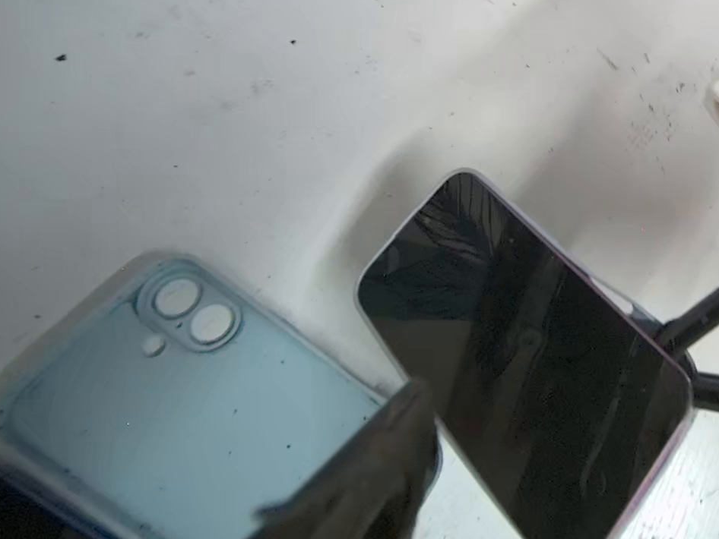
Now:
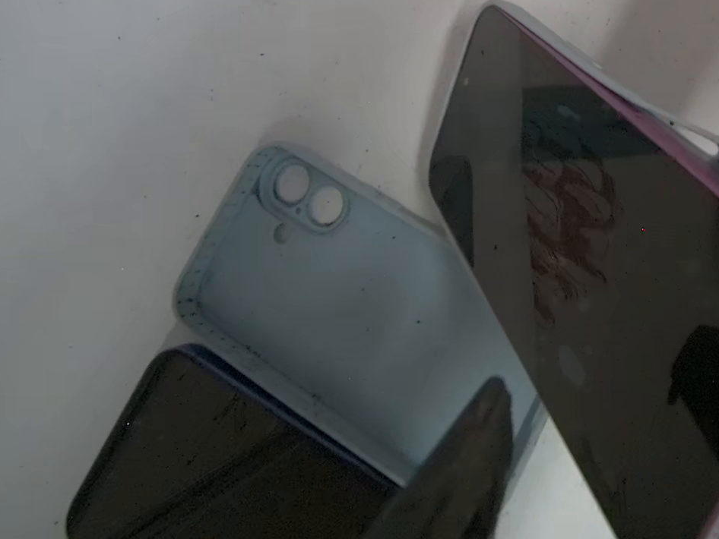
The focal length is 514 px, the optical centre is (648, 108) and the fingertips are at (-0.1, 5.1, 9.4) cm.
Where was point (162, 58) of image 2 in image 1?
[48, 143]
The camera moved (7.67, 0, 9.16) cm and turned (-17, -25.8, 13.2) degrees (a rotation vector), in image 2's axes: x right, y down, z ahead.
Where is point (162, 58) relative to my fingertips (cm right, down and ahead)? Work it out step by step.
In image 1: (48, 143)
Lens distortion: small
Without the rotation = (48, 143) rotated by (17, 25.8, -13.2) degrees = (425, 76)
Shift in x = 425 − 162 = 263 px
Pixels from centre = 425 − 648 = -223 px
Depth = (focal length × move right − pixels from centre × move ahead) ÷ shift = (514 × 7.67 − (-223) × 9.16) ÷ 263 = (3942.38 − (-2042.68)) ÷ 263 = 5985.06 ÷ 263 = 22.8 cm
Right of the camera = (x − centre x) × depth ÷ focal length = (162 − 648) × 22.8 ÷ 514 = -21.6 cm
Down from the camera = (y − centre y) × depth ÷ focal length = (58 − 108) × 22.8 ÷ 514 = -2.2 cm
From the fingertips = (right, down, depth) − fingertips = (-21.6, -2.2, 22.8) − (-0.1, 5.1, 9.4) = (-21.5, -7.3, 13.4) cm
If I closed now, would that point be between the fingertips? no
